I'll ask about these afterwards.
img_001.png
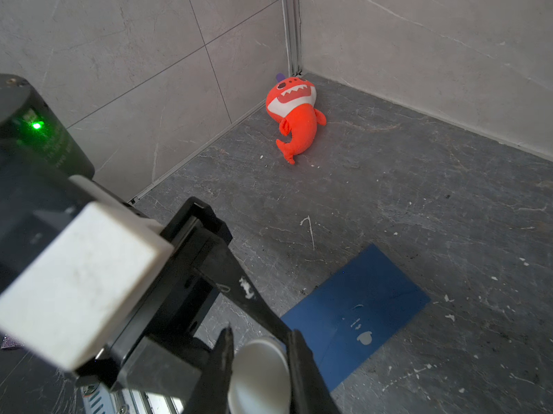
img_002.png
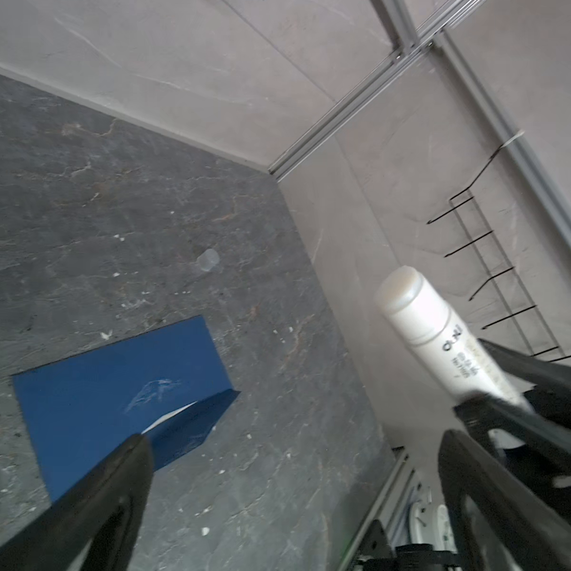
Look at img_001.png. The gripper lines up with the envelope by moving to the right.
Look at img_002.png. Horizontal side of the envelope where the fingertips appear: right
